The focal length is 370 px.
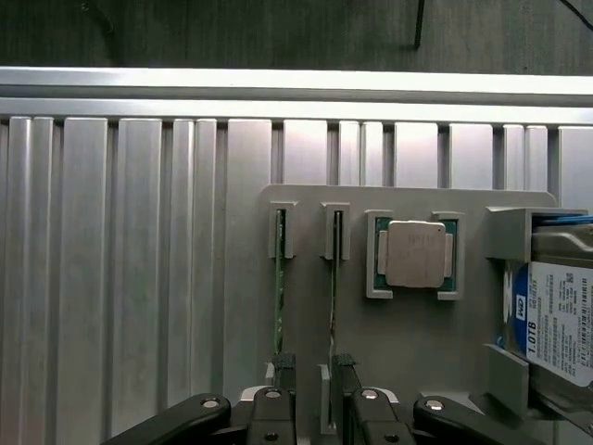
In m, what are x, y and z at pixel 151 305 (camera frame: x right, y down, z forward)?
(-0.103, 0.056, 0.259)

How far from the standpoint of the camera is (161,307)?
0.855 ft

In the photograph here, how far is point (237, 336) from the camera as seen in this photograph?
256 millimetres

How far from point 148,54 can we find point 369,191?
1.098 meters

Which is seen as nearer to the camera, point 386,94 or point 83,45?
point 386,94

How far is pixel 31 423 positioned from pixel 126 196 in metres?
0.176

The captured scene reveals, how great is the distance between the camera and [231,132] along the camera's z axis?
262 mm

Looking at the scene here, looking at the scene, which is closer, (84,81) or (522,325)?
(522,325)

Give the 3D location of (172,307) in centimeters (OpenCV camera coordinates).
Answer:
(-8.8, 5.7, 25.9)

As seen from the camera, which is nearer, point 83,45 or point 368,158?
point 368,158

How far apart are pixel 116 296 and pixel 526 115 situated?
1.063 feet

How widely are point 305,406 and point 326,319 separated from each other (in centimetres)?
6.1

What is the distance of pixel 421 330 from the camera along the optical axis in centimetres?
25.1

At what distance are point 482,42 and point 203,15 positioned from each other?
0.871 m

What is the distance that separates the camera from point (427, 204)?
0.832 feet

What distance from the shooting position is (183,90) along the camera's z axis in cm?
26.5

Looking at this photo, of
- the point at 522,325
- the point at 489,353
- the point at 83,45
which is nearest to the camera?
the point at 522,325

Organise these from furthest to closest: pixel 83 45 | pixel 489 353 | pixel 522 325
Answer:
pixel 83 45, pixel 489 353, pixel 522 325

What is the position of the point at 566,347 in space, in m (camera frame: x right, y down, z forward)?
(0.141, 0.063, 0.187)

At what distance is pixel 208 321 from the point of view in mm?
259

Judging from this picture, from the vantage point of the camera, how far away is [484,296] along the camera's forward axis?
0.252 metres

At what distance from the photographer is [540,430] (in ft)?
0.829

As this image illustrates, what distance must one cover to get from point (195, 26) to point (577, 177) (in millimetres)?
1143
